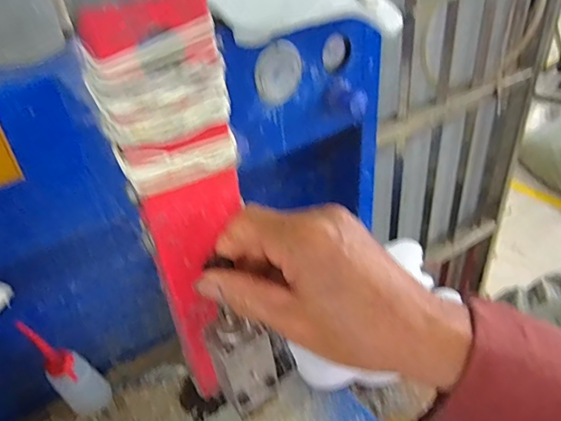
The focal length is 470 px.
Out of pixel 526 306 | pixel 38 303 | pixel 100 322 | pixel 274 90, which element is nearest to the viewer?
pixel 274 90

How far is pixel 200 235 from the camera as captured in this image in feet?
0.927

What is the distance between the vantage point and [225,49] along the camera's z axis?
0.451 metres

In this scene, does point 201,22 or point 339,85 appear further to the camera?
point 339,85

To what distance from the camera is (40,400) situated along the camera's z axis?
62.3cm

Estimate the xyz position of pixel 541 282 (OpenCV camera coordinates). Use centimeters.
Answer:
(58.3, 16.2, 105.5)

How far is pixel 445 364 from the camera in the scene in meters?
0.226

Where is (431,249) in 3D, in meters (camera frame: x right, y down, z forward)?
(0.376, 0.099, 1.173)

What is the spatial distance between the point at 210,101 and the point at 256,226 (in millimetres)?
70

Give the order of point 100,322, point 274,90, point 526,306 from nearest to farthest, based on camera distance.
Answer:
point 274,90 < point 100,322 < point 526,306

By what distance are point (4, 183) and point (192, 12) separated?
0.261m

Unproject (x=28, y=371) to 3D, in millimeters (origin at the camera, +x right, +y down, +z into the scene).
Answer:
(-348, 222, 628)

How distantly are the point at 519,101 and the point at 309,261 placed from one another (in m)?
0.981

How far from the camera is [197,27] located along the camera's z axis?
0.744 ft

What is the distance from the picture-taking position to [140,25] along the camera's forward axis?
0.700 feet

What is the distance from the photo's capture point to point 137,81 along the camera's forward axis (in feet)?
0.718

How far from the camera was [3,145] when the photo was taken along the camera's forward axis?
373 millimetres

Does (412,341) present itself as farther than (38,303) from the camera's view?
No

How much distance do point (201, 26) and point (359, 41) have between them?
1.181ft

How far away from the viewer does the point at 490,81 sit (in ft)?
3.050

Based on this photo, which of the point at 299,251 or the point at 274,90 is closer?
the point at 299,251

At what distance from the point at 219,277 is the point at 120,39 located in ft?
0.428

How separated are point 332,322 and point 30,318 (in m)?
0.481
